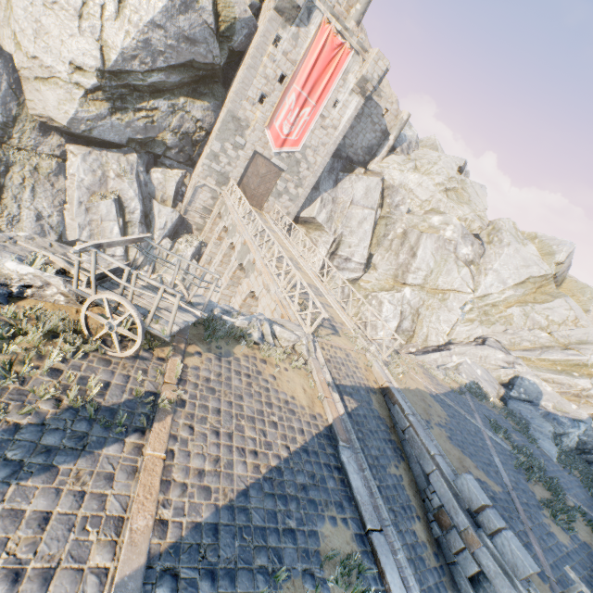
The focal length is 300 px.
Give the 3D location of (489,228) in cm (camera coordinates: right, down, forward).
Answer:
(1919, -677, 2945)

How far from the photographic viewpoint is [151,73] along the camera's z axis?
61.5ft

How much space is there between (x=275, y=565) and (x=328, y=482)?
194 cm

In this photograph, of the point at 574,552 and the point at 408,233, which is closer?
the point at 574,552

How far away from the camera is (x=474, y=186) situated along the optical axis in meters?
32.5

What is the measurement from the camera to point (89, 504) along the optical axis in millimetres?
3580

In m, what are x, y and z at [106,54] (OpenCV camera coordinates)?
(-11.04, -14.05, 17.19)

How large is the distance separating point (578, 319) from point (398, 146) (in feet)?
74.1

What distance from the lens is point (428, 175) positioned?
2998cm

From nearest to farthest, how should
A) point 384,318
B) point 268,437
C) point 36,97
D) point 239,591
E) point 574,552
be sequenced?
1. point 239,591
2. point 268,437
3. point 574,552
4. point 36,97
5. point 384,318

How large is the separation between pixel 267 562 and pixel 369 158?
32.5 metres

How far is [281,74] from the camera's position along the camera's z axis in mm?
21250

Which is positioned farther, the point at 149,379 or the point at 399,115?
the point at 399,115

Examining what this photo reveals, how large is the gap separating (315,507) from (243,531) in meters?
1.50

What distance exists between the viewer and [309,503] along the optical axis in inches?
206

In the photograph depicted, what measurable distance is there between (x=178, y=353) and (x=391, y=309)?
23.3 meters

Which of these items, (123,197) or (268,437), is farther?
(123,197)

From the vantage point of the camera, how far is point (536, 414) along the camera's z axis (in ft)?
56.7

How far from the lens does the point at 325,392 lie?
26.6 feet

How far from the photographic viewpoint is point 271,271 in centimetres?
1409

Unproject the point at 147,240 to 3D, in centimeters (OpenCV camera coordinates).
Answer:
(-318, -120, 635)

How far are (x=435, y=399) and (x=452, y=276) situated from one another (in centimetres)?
1716

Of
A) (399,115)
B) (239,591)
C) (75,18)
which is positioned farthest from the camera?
(399,115)
